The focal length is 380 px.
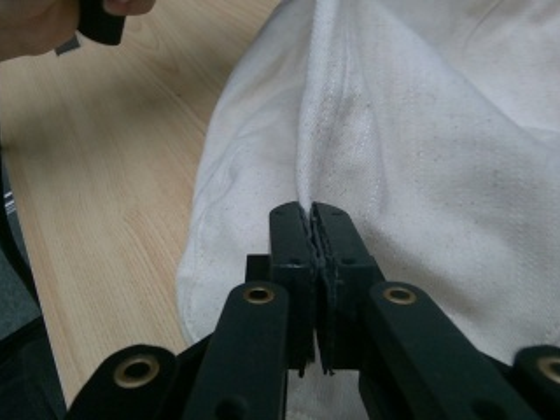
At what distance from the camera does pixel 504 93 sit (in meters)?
0.20

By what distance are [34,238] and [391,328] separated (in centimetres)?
19.8

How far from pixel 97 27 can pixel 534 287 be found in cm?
22.5

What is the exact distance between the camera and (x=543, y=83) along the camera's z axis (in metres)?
0.20

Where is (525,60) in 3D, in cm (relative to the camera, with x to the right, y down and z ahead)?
(13.0, -7.9, 20.3)

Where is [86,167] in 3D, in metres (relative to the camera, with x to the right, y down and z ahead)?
(-0.114, -0.025, 0.221)

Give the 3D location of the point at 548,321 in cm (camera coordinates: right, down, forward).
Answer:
(7.6, 3.1, 10.8)

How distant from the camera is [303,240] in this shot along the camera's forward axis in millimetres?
87

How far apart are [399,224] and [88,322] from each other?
5.30 inches

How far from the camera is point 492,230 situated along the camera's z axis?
12.1 centimetres

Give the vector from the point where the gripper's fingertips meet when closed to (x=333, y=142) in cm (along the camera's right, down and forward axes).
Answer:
(1.2, -3.0, 2.1)

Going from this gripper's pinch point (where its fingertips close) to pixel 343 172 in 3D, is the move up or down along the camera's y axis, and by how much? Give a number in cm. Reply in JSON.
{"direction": "up", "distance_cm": 1.9}

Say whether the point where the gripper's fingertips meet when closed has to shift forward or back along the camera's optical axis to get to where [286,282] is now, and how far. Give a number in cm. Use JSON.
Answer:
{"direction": "back", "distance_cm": 3.5}

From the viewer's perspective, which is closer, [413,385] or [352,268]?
[413,385]

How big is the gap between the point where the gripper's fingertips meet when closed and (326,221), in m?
0.02

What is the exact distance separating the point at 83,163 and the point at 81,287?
0.09 m

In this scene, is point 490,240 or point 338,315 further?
point 490,240

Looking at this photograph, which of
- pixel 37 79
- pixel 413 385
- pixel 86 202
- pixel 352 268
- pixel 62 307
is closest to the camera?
pixel 413 385

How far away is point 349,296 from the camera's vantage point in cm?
7.6

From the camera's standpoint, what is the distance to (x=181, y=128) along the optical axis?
0.23 meters

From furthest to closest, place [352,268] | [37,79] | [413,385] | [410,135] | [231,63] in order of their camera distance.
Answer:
[37,79] → [231,63] → [410,135] → [352,268] → [413,385]

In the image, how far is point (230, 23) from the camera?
29.2 cm

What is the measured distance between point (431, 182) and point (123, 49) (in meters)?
0.27

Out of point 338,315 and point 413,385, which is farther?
point 338,315

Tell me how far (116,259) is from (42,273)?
3.8cm

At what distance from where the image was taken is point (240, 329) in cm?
6.0

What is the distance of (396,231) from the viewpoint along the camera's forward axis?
12.2cm
